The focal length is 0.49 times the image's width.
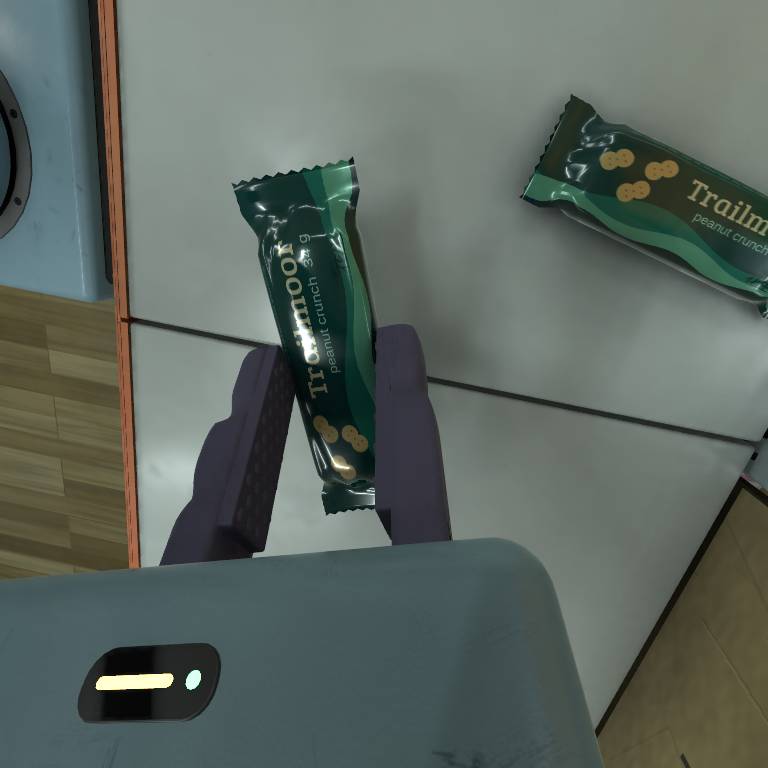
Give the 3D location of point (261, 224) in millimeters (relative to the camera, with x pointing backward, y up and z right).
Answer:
(-108, 43, -33)

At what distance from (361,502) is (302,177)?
0.103 metres

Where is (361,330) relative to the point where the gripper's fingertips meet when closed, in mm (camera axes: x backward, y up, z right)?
(7, 4, -5)

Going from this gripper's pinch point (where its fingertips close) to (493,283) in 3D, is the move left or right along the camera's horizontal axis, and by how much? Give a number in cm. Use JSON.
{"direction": "right", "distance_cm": 4.4}

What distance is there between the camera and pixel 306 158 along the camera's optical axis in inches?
5.75

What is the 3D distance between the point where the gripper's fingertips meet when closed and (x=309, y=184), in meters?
0.048

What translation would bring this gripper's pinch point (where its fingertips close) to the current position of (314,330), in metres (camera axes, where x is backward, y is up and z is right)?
(0.006, 0.004, -0.018)

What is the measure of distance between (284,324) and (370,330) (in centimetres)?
2.5

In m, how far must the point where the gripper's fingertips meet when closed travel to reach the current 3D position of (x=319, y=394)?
0.023

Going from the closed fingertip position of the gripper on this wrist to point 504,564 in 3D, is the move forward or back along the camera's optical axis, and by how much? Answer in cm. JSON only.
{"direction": "back", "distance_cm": 6.7}

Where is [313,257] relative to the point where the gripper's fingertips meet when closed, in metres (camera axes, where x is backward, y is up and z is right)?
(0.012, 0.023, -0.018)

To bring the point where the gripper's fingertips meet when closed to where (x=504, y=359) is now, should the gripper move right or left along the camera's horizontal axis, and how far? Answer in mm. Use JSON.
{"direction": "right", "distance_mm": 51}

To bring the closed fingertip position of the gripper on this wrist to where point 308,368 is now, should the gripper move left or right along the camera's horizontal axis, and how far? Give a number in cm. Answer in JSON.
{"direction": "left", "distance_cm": 2.1}

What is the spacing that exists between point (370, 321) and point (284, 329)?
0.082 feet

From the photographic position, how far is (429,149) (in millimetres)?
141

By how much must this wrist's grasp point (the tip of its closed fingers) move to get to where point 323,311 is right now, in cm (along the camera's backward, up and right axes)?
(0.8, 0.9, -1.6)

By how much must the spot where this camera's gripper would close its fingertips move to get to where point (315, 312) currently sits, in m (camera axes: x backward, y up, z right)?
(0.008, 0.009, -0.018)

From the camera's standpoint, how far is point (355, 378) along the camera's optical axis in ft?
0.381

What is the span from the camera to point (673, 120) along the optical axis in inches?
5.20

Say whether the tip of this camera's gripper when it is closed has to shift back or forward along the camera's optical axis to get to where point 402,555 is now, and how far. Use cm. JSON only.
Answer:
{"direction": "back", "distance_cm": 6.2}
